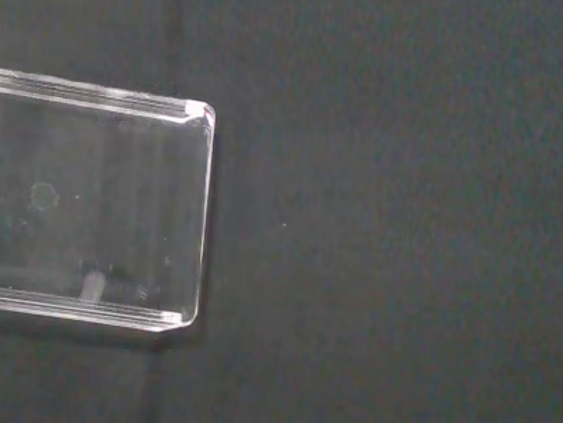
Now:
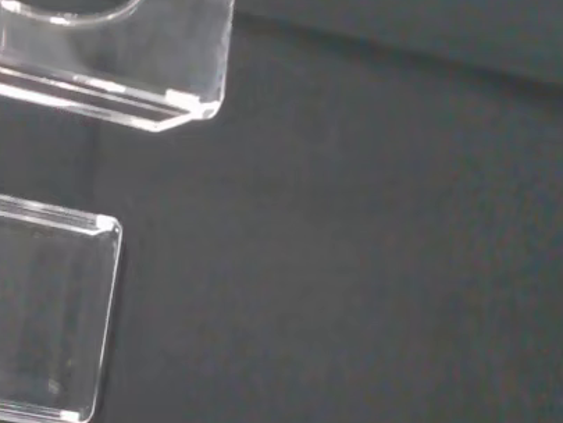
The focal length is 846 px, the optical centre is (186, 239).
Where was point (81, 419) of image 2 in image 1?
[184, 320]
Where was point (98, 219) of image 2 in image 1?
[187, 105]
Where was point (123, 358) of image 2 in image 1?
[224, 255]
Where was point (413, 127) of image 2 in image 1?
out of view
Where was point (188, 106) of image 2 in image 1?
out of view
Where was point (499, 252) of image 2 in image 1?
out of view
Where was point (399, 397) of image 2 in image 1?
[534, 288]
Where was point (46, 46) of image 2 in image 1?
out of view
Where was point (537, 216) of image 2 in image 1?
out of view
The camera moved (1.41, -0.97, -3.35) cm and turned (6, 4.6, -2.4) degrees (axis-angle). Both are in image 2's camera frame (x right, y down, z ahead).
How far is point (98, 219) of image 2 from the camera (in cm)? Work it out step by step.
Match in image 1: (187, 105)
Lens distortion: small
With the camera's turn undone = (187, 105) rotated by (-6, -4.6, 2.4) degrees = (123, 193)
Shift in y = 193 - 219 = -26 px
Pixels from centre = 193 - 239 = -46 px
Depth = (focal length * move down - pixels from centre * move ahead) / shift = (846 * (-0.97) - (-46) * (-3.35)) / (-26) = (-820.62 - 154.1) / (-26) = -974.72 / (-26) = 37.5 cm
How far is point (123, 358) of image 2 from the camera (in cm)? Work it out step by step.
Match in image 1: (224, 255)
Lens distortion: small
With the camera's turn undone = (224, 255) rotated by (-6, -4.6, 2.4) degrees = (153, 344)
Shift in x = 153 - 123 = 30 px
Pixels from centre = 153 - 186 = -33 px
Depth = (focal length * move right - pixels from centre * move ahead) / shift = (846 * 1.41 - (-33) * (-3.35)) / 30 = (1192.86 - 110.55) / 30 = 1082.31 / 30 = 36.1 cm
